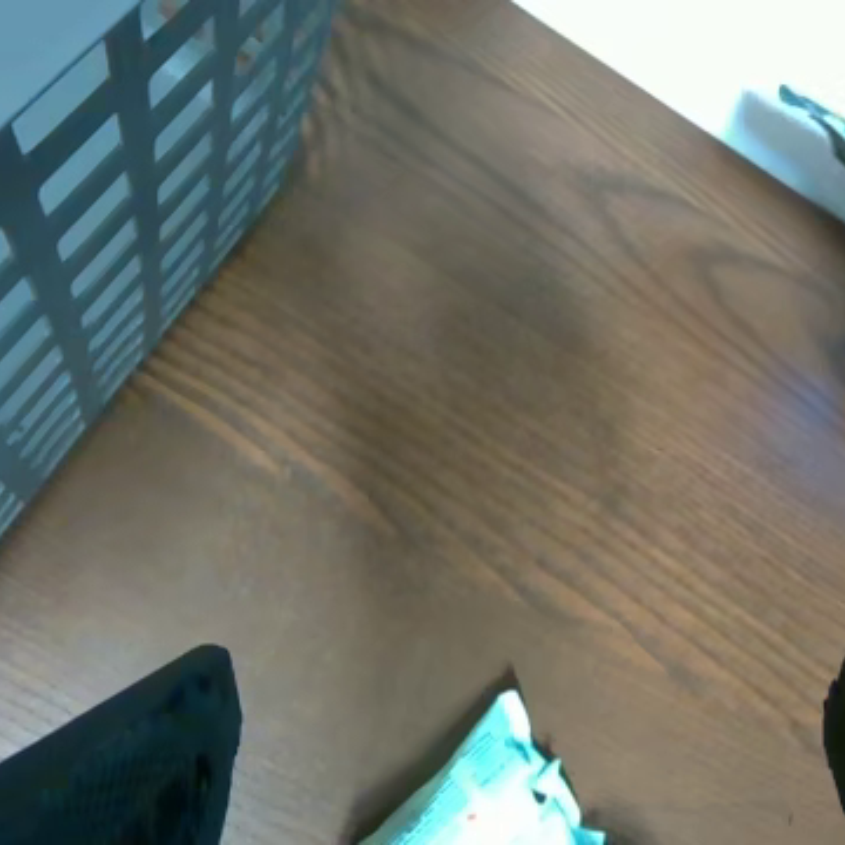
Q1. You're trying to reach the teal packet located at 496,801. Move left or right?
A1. left

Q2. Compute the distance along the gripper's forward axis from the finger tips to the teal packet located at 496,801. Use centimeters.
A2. 15.3

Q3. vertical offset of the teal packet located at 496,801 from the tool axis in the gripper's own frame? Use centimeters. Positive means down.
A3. 22.0

